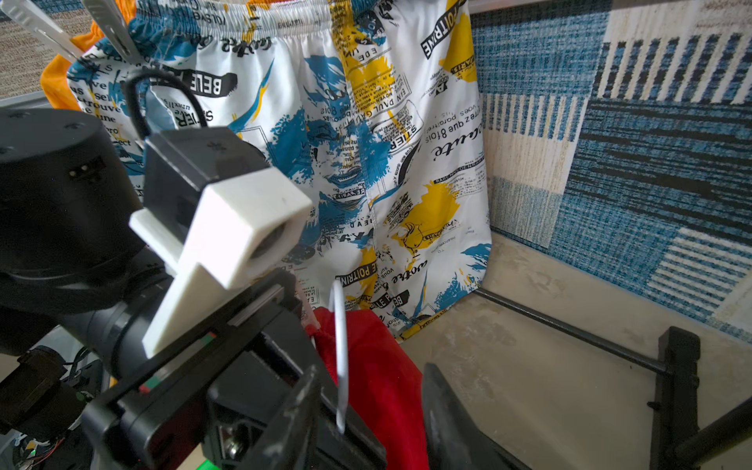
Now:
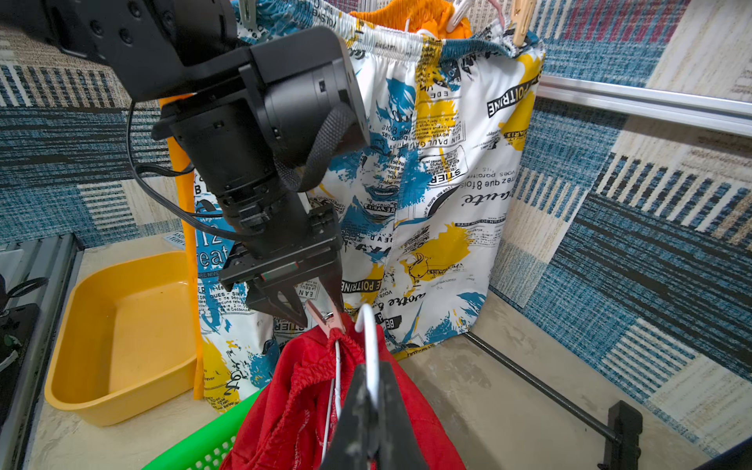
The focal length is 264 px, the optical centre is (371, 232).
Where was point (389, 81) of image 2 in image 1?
[309, 60]
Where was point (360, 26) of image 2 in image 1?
[253, 11]
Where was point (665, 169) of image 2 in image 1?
[676, 40]
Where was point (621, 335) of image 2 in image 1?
[664, 252]
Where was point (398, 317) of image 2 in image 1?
[405, 292]
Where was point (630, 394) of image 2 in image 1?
[688, 315]
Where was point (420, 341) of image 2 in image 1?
[430, 310]
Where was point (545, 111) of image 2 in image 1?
[516, 22]
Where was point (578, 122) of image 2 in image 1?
[557, 21]
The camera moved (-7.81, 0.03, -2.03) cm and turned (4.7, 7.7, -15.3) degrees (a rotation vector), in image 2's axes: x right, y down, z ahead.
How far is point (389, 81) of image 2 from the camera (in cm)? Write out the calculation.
In image 1: (309, 60)
Lens distortion: small, but non-square pixels can throw off triangulation
Estimated depth ≈ 29.6 cm
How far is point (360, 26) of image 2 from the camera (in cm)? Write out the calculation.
In image 1: (253, 11)
Lens distortion: small, but non-square pixels can throw off triangulation
Estimated depth ≈ 26.1 cm
